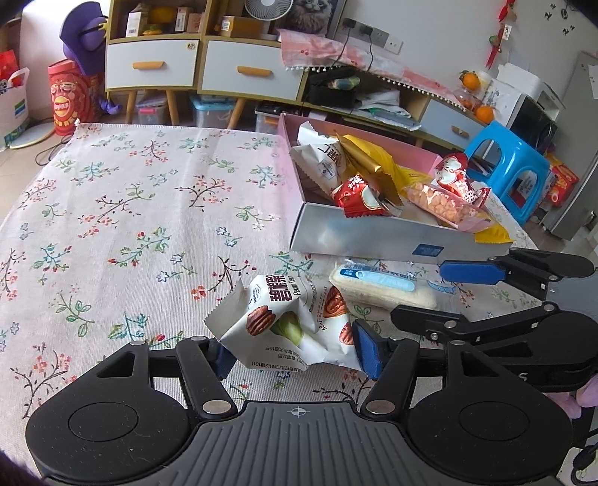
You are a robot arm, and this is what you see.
the pecan packet at (288, 322) - width: 1.8 in
the desk at (131, 209) distance from viewpoint: 8.4 in
the pecan packet at (288, 322) distance to camera: 4.8 in
straight-line distance the pecan packet at (288, 322) to the desk at (131, 209): 7.2 in
